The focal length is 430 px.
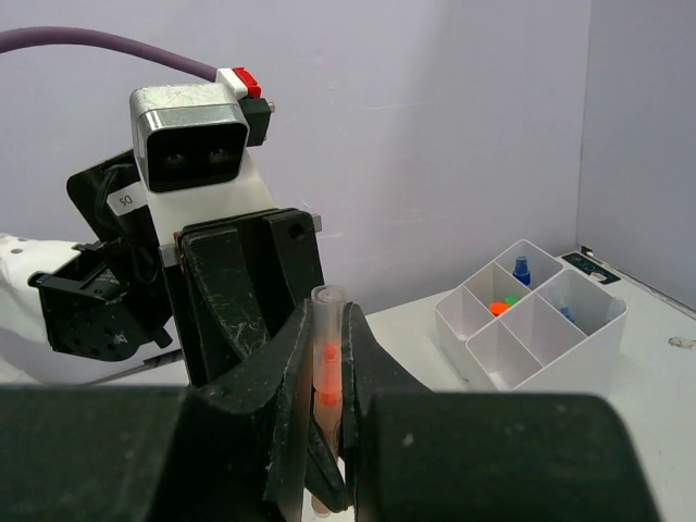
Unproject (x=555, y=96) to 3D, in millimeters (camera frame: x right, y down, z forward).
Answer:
(339, -280, 691)

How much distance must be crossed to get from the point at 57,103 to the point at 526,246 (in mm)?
642

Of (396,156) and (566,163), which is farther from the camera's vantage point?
(566,163)

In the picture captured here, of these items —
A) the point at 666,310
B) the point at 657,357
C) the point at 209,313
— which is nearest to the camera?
the point at 209,313

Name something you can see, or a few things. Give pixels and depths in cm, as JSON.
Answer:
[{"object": "blue-capped bottle", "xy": [521, 268], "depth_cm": 56.5}]

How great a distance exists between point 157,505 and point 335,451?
0.465 ft

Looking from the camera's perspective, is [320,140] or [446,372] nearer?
[446,372]

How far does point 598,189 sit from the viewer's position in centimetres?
73.7

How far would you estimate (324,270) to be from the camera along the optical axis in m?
0.74

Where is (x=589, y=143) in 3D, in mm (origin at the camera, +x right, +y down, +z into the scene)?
(414, -213, 722)

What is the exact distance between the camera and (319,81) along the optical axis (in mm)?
603

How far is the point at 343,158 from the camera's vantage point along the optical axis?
66.0 cm

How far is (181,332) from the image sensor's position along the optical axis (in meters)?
0.20

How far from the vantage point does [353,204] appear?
69.8 centimetres

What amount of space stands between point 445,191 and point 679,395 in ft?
1.39

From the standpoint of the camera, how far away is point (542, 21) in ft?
2.08

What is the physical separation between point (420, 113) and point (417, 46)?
0.09 m

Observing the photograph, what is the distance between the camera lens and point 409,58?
2.021 ft
